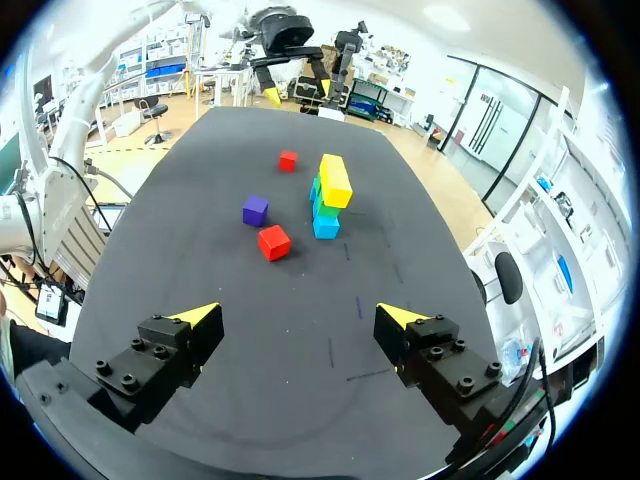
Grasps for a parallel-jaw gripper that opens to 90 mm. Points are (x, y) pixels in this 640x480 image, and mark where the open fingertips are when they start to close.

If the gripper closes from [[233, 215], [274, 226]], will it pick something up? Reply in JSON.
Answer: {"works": true}

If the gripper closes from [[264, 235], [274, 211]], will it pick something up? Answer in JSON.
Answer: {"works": false, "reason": "slips"}

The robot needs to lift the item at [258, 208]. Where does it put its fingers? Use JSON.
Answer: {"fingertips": [[240, 211], [272, 220]]}

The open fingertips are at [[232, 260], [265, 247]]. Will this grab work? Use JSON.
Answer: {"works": false, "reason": "finger_hits_object"}

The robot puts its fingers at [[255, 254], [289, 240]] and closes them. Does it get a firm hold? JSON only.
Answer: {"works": true}

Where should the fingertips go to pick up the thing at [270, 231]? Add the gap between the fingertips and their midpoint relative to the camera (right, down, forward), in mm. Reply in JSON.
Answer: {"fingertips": [[247, 245], [300, 248]], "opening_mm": 72, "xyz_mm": [-44, 20, 283]}

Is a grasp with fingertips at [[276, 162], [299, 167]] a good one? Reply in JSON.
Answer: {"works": true}

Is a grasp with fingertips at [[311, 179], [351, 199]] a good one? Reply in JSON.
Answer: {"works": true}

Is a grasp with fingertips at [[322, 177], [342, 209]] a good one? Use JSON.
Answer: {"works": false, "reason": "finger_hits_object"}

